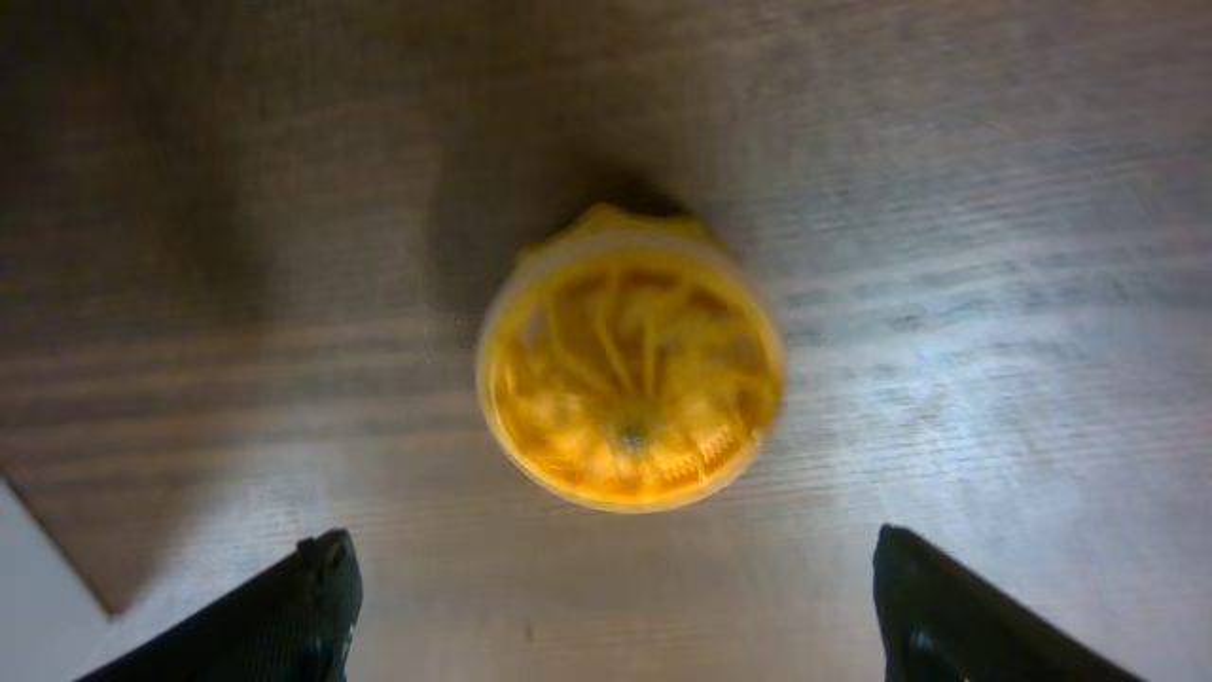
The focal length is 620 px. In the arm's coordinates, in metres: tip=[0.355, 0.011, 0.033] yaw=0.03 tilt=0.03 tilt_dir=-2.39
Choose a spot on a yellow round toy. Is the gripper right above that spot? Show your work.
Yellow round toy: at (629, 357)
Spot straight below the gripper: (601, 500)
Offset right in the image ≈ 0.005 m
Offset up in the image ≈ 0.028 m
Image right, in the arm's axes = (cos(yaw), sin(yaw)) = (cos(0.03), sin(0.03)) = (1.000, 0.030)
Image up, in the arm's axes = (-sin(yaw), cos(yaw)) = (-0.030, 1.000)
Move = offset right · image right + offset up · image up = 0.005 · (1.000, 0.030) + 0.028 · (-0.030, 1.000) = (0.004, 0.028) m
New position = tip + move = (0.355, 0.011) + (0.004, 0.028) = (0.359, 0.039) m
Distance to move = √(0.004² + 0.028²) = 0.028 m
Lined up (within 0.02 m)? 0.028 ≥ 0.02, so no
